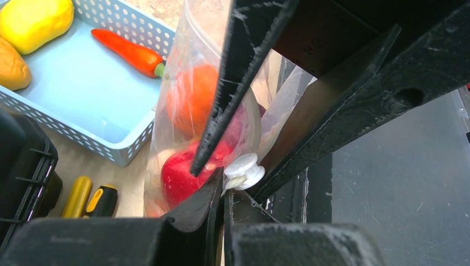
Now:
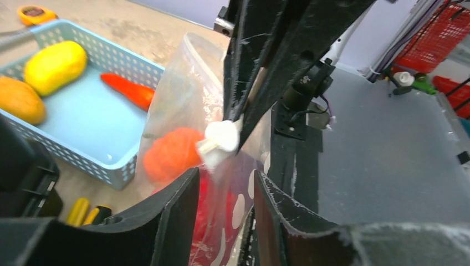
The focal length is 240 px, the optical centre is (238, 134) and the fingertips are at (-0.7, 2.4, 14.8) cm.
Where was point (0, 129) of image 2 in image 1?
out of view
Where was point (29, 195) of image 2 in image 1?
[24, 184]
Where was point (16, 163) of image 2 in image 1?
[5, 148]
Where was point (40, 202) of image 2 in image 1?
[39, 191]
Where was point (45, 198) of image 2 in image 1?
[44, 186]
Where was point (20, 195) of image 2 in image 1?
[14, 184]
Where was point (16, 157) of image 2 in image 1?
[4, 141]
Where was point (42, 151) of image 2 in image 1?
[33, 128]
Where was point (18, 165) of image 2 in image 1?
[7, 150]
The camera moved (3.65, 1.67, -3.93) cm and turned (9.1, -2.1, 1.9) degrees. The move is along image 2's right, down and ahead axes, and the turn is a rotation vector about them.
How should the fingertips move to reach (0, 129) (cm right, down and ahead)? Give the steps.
In image 1: out of view, so can't triangulate
Estimated depth ≈ 19.5 cm
Right of the camera ≈ -19.5 cm
Down from the camera ≈ -0.4 cm
Offset = (right, down, depth) − fingertips = (-19.5, -0.4, 19.5) − (-0.7, 2.4, 14.8) = (-18.8, -2.8, 4.7) cm
Would closing now pinch that exact spot? no
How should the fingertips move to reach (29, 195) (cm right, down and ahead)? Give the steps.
In image 1: (24, 184)
Lens distortion: small
Corrected for the turn = (24, 184) rotated by (-9.1, 2.1, -1.9) degrees = (32, 230)
Shift in y = 230 − 195 = 35 px
Pixels from centre = 230 − 134 = 96 px
Depth = (focal length × move down − pixels from centre × move ahead) ÷ shift = (240 × 1.67 − 96 × (-3.93)) ÷ 35 = (400.8 − (-377.28)) ÷ 35 = 778.08 ÷ 35 = 22.2 cm
Right of the camera ≈ -19.6 cm
Down from the camera ≈ 5.8 cm
Offset = (right, down, depth) − fingertips = (-19.6, 5.8, 22.2) − (-0.7, 2.4, 14.8) = (-18.9, 3.4, 7.4) cm
Would closing now pinch that exact spot? no
